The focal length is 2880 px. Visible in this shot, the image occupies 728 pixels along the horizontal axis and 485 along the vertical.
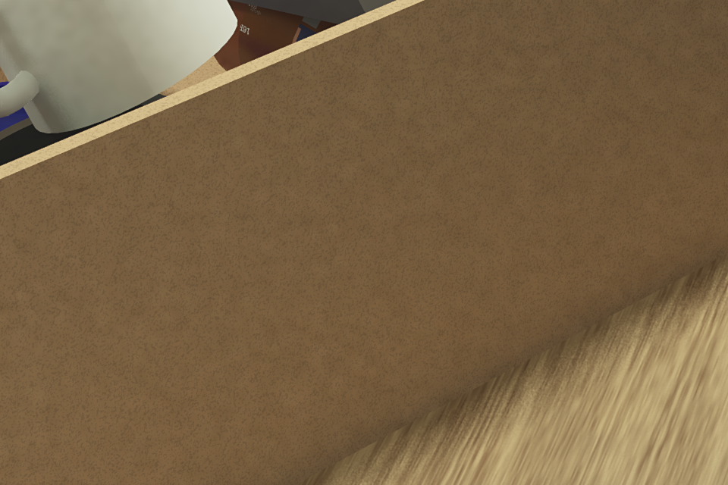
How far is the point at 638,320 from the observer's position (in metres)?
1.115

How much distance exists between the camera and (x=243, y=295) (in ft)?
3.176

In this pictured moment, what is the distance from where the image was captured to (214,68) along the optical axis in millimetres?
1293

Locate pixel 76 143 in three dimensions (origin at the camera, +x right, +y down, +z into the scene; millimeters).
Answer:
(-89, -31, 891)

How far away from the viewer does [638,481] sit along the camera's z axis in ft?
3.359

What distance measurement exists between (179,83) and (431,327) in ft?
0.916

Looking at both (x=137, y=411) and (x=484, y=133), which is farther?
(x=484, y=133)

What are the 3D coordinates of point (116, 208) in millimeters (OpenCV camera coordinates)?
(-78, -11, 911)

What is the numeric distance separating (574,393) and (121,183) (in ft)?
0.778

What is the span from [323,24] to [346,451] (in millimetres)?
187

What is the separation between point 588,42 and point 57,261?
0.786ft

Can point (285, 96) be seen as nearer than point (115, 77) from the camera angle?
Yes

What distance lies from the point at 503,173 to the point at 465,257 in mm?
33

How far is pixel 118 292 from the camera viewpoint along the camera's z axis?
3.040 ft

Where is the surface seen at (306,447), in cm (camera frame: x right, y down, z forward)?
(-2.0, 7.3, 102.1)

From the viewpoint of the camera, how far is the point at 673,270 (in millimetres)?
1135

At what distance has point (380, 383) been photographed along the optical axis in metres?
1.036

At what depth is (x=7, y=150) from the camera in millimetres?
1063

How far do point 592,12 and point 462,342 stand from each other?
0.130 metres

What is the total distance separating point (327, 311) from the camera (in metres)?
1.001

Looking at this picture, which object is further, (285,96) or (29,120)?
(29,120)
